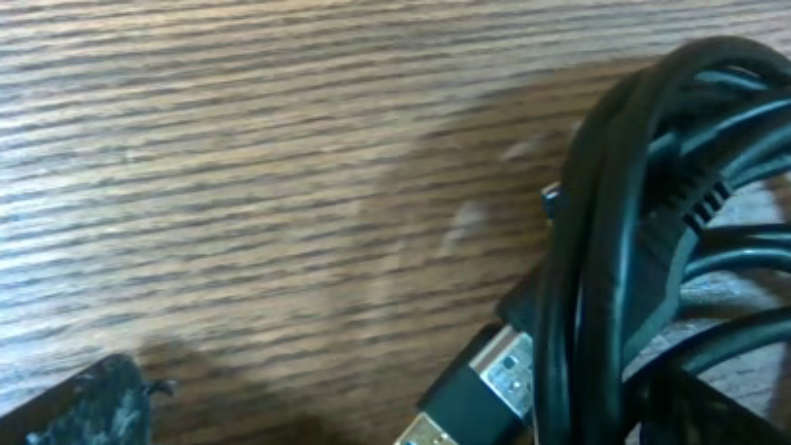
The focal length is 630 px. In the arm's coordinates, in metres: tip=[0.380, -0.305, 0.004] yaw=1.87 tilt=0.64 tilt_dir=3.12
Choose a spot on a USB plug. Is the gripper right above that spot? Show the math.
USB plug: at (455, 428)
Going straight down, the gripper lands at: (375, 379)
Error right in the image ≈ 0.012 m
Error up in the image ≈ -0.007 m
Image right, in the arm's axes = (cos(yaw), sin(yaw)) = (cos(1.87), sin(1.87)) = (-0.295, 0.956)
Image up, in the arm's axes = (-sin(yaw), cos(yaw)) = (-0.956, -0.295)
Move = error right * image right + error up * image up = 0.012 * (-0.295, 0.956) + (-0.007) * (-0.956, -0.295) = (0.003, 0.014) m
Goal = tip + move = (0.380, -0.305) + (0.003, 0.014) = (0.383, -0.291) m
Length of the move = sqrt(0.003^2 + 0.014^2) = 0.014 m
Lined up (within 0.02 m)? 0.014 < 0.02, so yes
